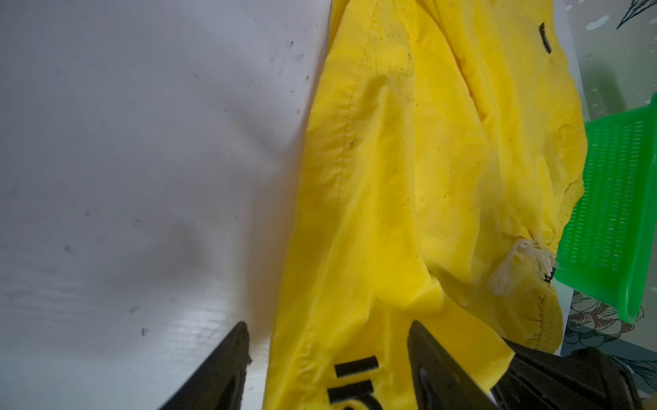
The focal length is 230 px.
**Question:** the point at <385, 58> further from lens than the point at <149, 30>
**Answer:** yes

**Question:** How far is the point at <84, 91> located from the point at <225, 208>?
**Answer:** 6.7 centimeters

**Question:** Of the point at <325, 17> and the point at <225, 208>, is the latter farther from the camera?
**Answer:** no

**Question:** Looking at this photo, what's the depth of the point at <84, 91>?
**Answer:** 8.8 centimeters

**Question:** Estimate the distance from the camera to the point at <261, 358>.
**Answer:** 13.7 centimeters

